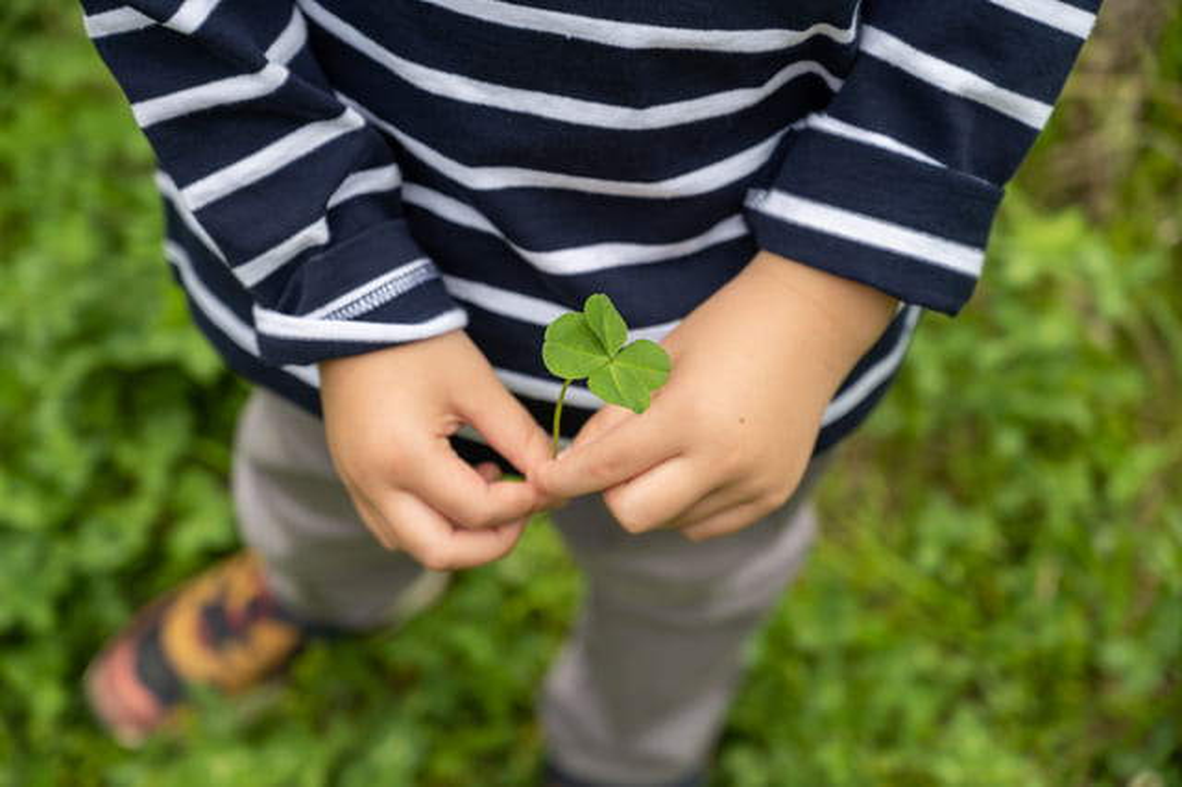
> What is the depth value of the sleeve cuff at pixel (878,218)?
44.7 centimeters
